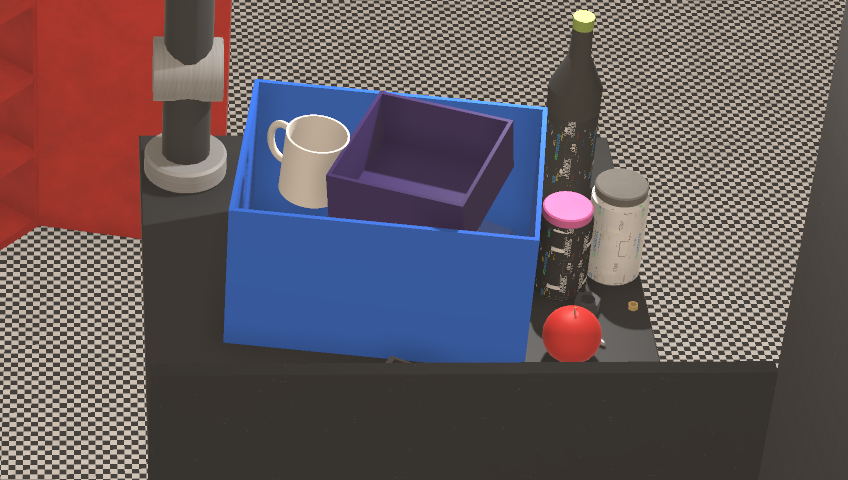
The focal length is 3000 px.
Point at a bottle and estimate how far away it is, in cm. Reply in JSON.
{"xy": [573, 114], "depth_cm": 417.2}
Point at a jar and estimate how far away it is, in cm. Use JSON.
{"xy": [564, 245], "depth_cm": 403.6}
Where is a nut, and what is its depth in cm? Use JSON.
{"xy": [588, 301], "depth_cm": 409.7}
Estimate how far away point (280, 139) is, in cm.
413.5
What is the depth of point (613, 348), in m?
4.029
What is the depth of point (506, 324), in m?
3.929
